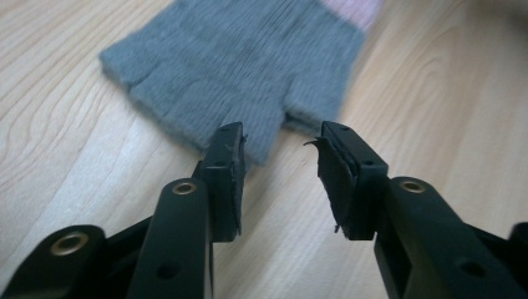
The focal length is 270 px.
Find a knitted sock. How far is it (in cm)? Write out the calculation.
Location: (229, 60)
Edges: (118, 82), (346, 82)
Size in the image = 346 - 118 = 228 px
True size ≈ 11.9 cm
Distance from the camera = focal length * true size / size in the image = 270 * 11.9 / 228 = 14.1 cm
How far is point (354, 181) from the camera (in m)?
0.08
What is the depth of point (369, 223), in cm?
8.2
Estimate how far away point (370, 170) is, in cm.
7.6
